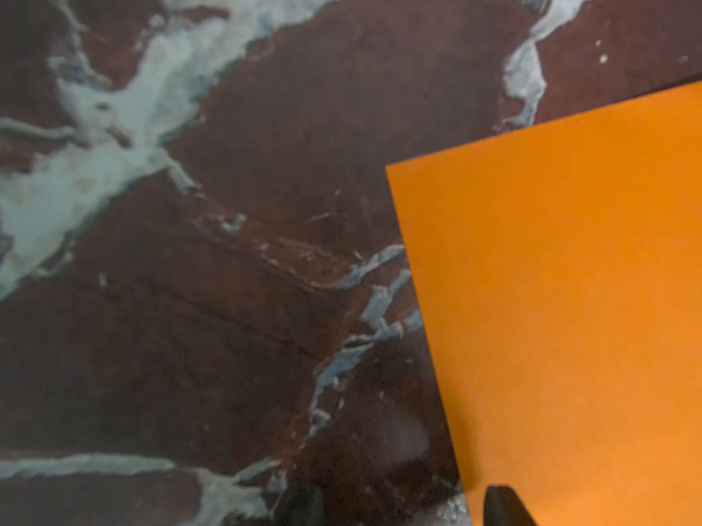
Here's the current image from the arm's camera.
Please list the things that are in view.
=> An orange sheet, the surface beneath it, and the dark tip of what appears to be a gripper finger are in view.
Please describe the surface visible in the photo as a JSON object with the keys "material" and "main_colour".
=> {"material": "stone", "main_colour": "dark reddish brown"}
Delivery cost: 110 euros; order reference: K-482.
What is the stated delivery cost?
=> The stated delivery cost is 110 euros.
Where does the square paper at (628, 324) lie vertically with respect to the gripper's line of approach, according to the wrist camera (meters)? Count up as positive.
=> 0.024
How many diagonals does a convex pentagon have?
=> A convex pentagon has five diagonals.
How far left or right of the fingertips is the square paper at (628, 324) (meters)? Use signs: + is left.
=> -0.055
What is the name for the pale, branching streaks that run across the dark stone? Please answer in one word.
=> Veins
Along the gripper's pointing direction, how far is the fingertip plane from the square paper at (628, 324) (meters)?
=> 0.028
